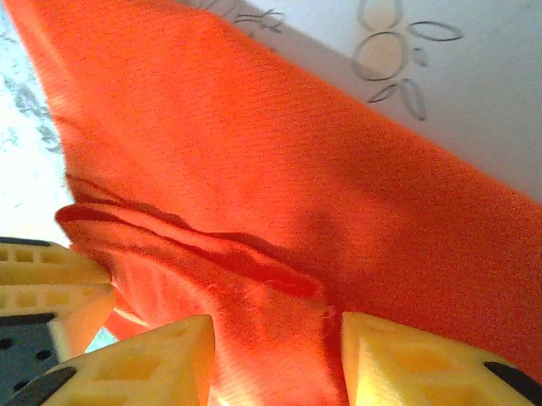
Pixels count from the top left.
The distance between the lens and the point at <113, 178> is 5.7 inches.
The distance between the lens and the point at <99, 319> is 6.6 inches.
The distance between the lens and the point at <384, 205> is 3.3 inches.
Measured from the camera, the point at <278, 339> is 4.1 inches away.
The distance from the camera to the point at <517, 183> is 2.8 inches.
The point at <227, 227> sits 4.6 inches from the camera.
